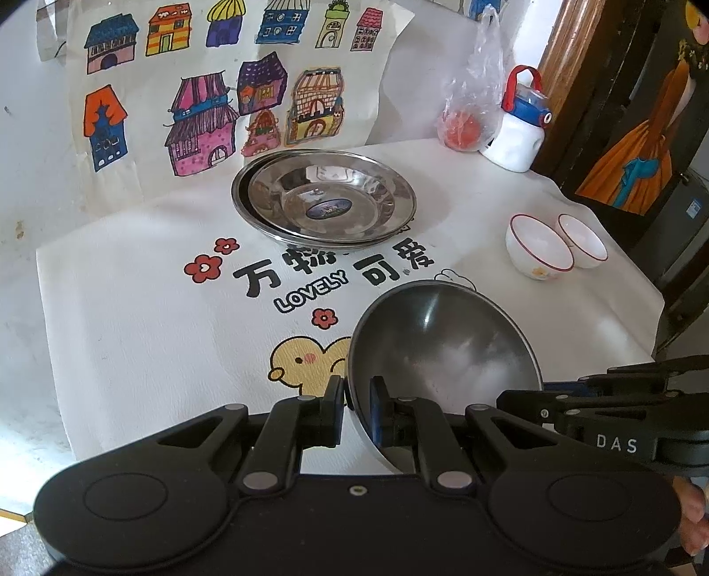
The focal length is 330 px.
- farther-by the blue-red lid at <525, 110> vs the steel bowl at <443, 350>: 22 cm
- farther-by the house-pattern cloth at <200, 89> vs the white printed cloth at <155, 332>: 4 cm
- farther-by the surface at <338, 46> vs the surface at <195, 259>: 5 cm
